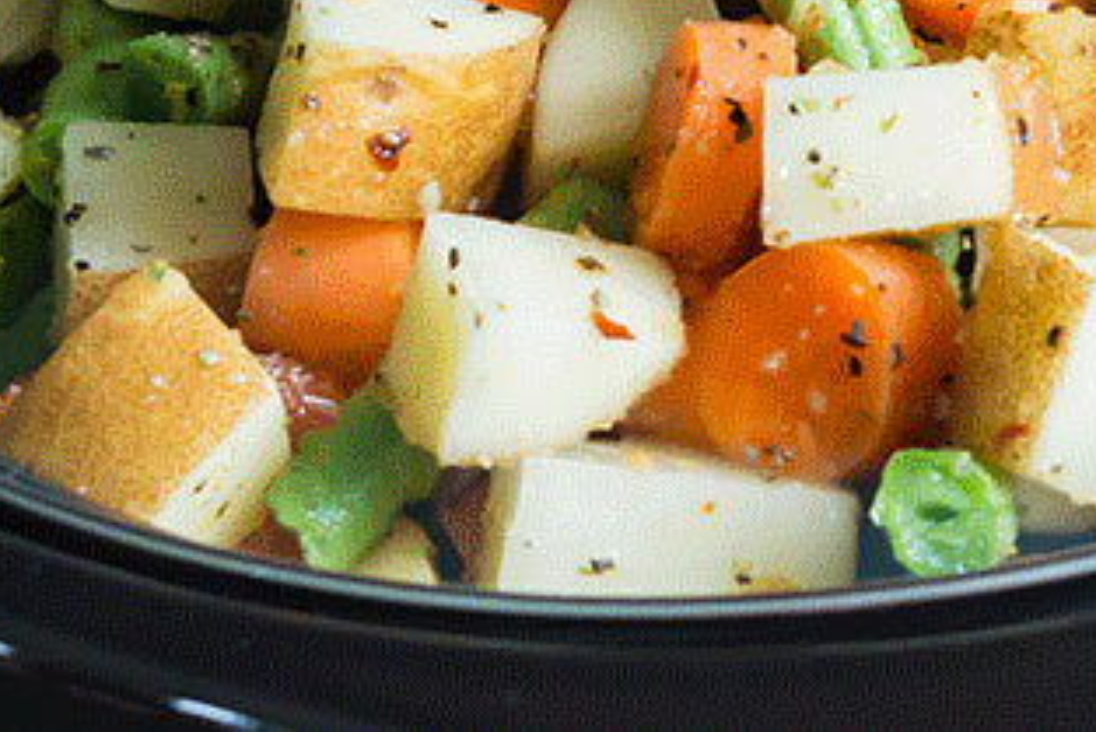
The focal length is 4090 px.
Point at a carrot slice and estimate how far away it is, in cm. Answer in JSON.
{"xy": [824, 355], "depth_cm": 41.4}
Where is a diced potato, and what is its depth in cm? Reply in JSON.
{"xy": [660, 527], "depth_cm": 40.4}
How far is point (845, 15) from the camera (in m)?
0.43
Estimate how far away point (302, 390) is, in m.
0.42
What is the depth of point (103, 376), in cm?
41.3
